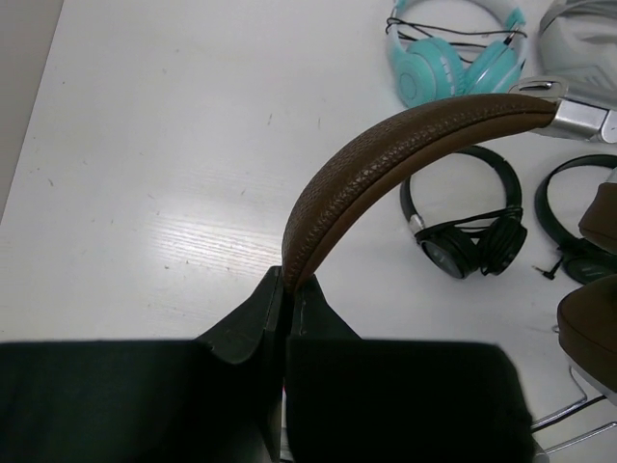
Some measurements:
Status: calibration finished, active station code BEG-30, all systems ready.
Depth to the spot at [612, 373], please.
approx. 16.0 centimetres

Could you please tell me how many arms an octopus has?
An octopus has eight arms.

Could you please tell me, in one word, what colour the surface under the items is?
White

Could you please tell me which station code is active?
The active station code is BEG-30.

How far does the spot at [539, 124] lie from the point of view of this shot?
approx. 11.1 centimetres

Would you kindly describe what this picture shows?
Several pairs of headphones, including a turquoise and white pair, some black ones and one with a brown padded headband, are on a white surface, with dark gripper fingers in the foreground.

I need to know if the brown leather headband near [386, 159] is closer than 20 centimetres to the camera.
yep

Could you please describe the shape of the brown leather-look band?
A curved arc

